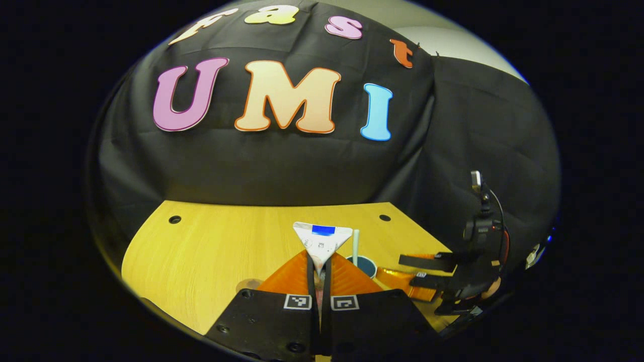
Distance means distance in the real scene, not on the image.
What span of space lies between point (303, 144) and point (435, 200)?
2.398 feet

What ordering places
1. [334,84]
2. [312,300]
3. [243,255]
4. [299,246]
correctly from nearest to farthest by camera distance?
[312,300]
[243,255]
[299,246]
[334,84]

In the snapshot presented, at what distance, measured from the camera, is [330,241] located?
12.8 cm

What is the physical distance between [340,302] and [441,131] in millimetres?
913

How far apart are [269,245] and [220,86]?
604mm

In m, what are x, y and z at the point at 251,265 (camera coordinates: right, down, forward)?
(-0.165, 0.219, 0.310)

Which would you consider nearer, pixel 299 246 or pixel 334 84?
pixel 299 246

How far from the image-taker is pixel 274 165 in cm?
56.8

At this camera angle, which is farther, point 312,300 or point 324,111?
point 324,111

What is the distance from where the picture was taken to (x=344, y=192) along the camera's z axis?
0.696 meters

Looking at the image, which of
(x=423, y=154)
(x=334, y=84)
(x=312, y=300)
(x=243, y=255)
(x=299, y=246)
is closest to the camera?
(x=312, y=300)

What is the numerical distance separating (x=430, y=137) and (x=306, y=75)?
697mm

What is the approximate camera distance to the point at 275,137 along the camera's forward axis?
0.529 m

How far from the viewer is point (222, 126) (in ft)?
1.457

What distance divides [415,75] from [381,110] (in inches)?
15.19

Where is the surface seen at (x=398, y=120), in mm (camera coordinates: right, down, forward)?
(357, -332, 633)

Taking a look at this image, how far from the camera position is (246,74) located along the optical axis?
387 mm

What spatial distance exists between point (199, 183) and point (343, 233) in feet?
1.994

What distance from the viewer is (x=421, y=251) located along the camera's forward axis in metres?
0.437

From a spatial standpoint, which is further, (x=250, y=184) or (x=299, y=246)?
(x=250, y=184)

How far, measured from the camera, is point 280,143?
542 millimetres

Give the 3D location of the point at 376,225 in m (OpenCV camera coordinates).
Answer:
(0.218, 0.186, 0.588)

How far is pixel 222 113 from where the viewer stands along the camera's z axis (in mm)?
422
